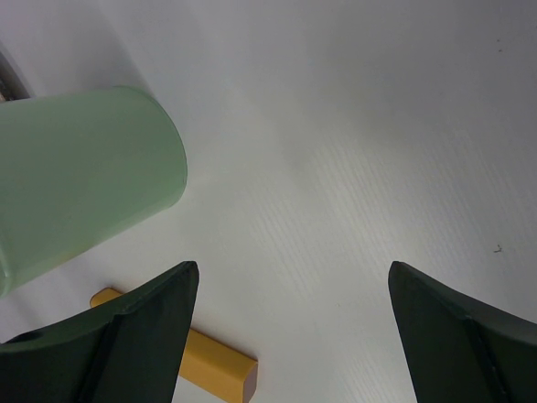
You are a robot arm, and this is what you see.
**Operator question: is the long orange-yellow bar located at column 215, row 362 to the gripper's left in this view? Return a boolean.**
true

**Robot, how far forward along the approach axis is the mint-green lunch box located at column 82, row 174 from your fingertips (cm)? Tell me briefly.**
About 7.5 centimeters.

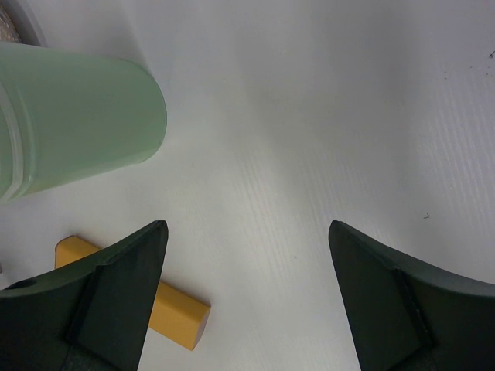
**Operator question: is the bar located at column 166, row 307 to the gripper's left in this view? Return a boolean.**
true

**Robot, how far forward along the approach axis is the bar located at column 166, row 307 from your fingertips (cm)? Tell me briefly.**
About 3.2 centimeters.

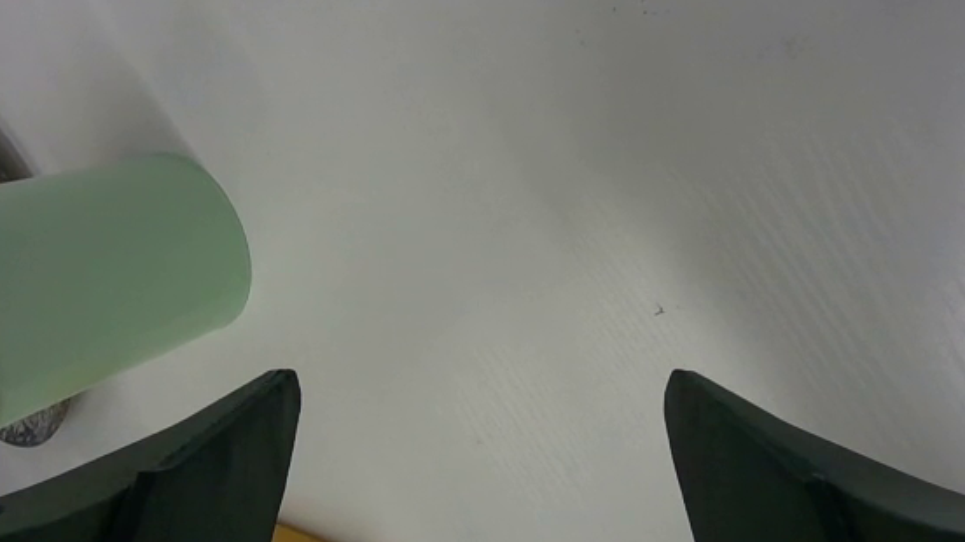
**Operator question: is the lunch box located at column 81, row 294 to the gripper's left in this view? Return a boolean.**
true

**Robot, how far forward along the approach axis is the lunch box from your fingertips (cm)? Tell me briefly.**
About 10.8 centimeters.

